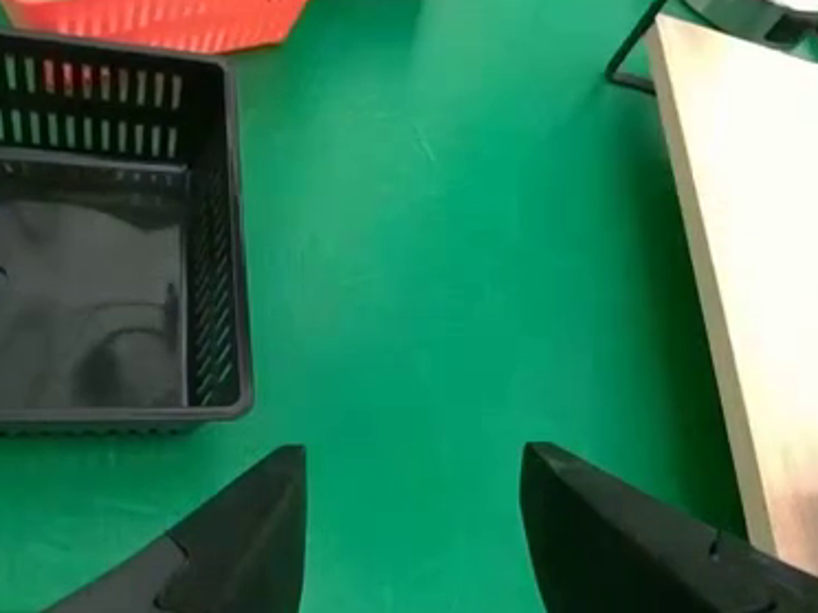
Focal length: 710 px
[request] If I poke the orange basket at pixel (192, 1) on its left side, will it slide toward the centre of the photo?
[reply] yes
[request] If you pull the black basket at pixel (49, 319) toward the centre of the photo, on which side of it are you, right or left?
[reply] right
